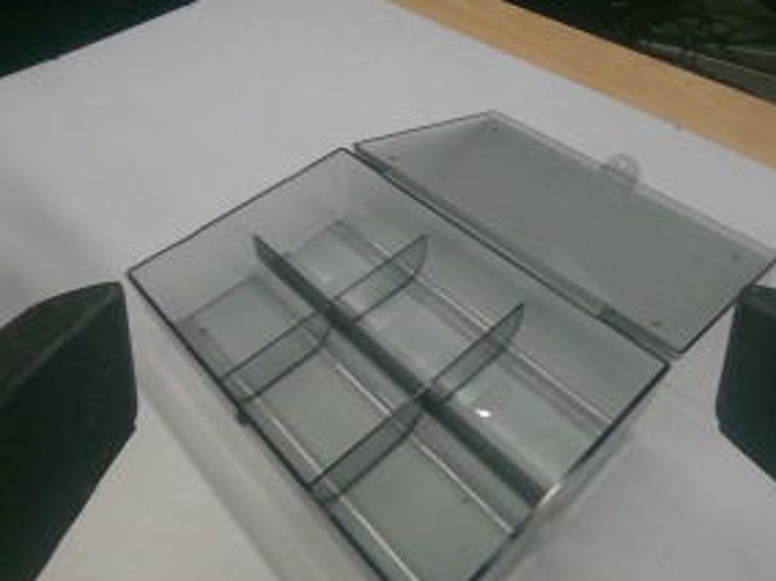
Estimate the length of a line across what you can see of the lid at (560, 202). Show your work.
Physical span ≈ 18.8 cm
Endpoints: (441, 124), (723, 309)
Span in pixels = √((723 − 441)² + (309 − 124)²) = 337 px
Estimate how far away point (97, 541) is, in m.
0.222
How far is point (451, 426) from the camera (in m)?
0.241
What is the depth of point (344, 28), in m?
0.486
